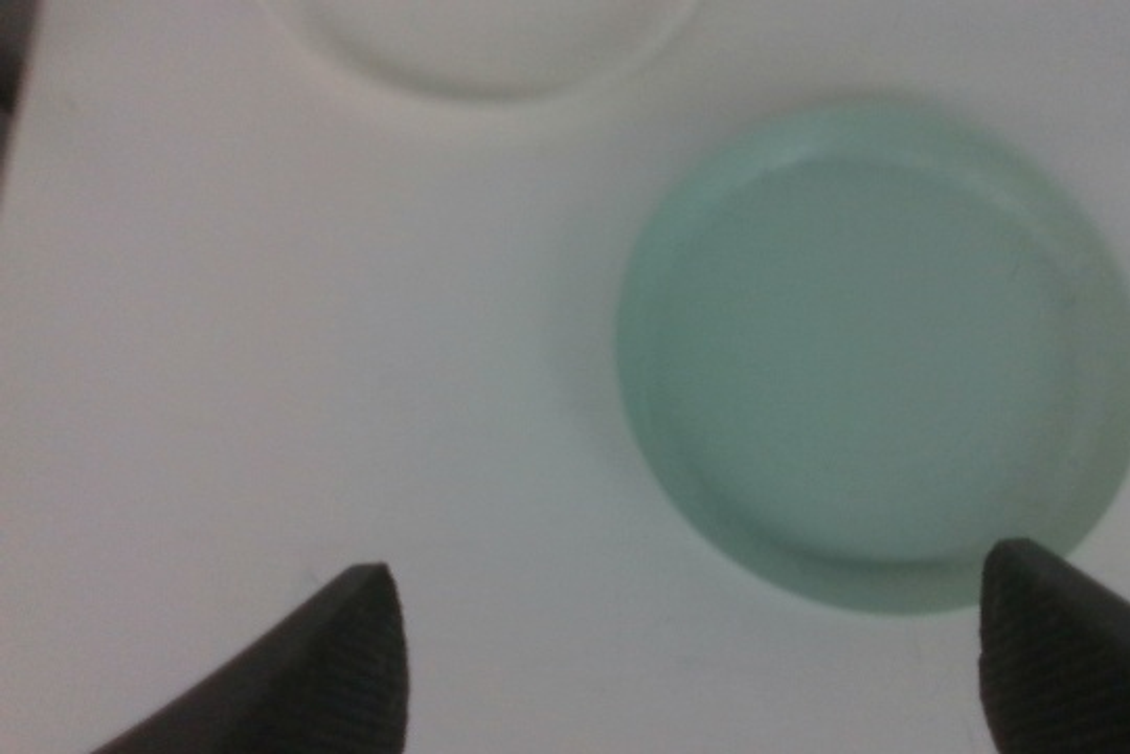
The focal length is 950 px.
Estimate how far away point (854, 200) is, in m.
0.367
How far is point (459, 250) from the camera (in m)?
0.351
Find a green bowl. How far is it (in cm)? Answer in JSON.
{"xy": [884, 378], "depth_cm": 34.7}
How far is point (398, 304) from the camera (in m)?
0.344
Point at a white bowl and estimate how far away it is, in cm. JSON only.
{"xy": [492, 42], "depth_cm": 37.5}
